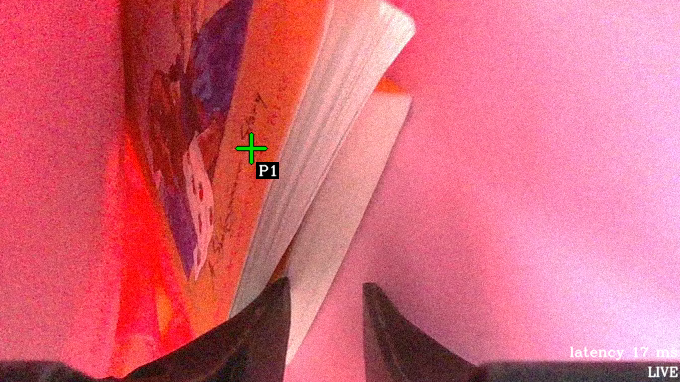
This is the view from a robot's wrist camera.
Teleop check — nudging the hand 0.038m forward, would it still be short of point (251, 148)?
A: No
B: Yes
A
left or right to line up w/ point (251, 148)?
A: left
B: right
A
